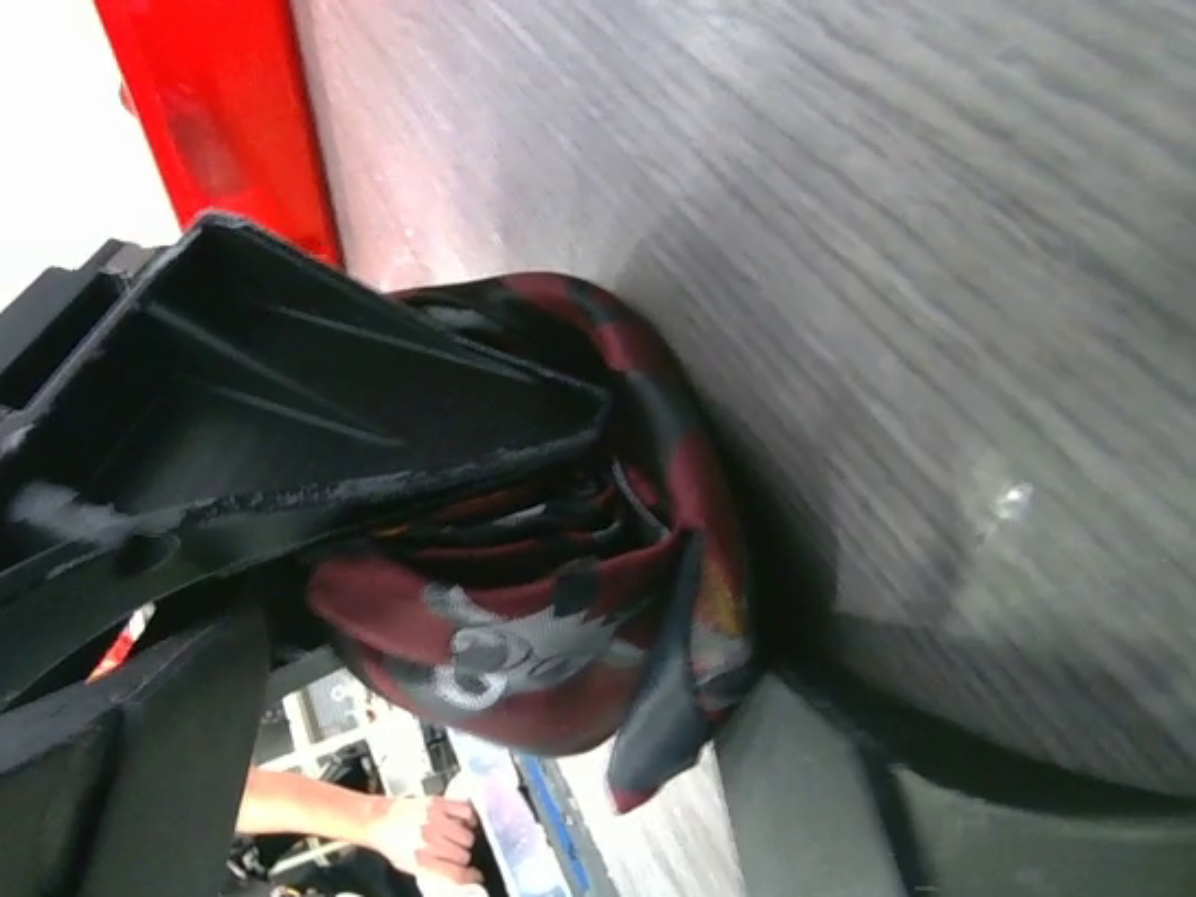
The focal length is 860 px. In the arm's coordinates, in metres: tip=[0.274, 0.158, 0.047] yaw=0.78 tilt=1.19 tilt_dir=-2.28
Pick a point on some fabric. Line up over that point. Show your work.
Fabric: pixel (560, 612)
Where the gripper would land: (480, 628)
Error right in the picture ≈ 0.013 m
Error up in the picture ≈ 0.023 m
Picture right, in the arm's axes = (cos(yaw), sin(yaw)) = (cos(0.78), sin(0.78)) = (0.711, 0.703)
Picture up, in the arm's axes = (-sin(yaw), cos(yaw)) = (-0.703, 0.711)
Move = error right · picture right + error up · picture up = 0.013 · (0.711, 0.703) + 0.023 · (-0.703, 0.711) = (-0.007, 0.025) m
Target = tip + move = (0.274, 0.158) + (-0.007, 0.025) = (0.267, 0.183) m
Distance to move = √((-0.007)² + 0.025²) = 0.026 m
Lined up to begin with (within 0.02 m)? 0.026 ≥ 0.02, so no
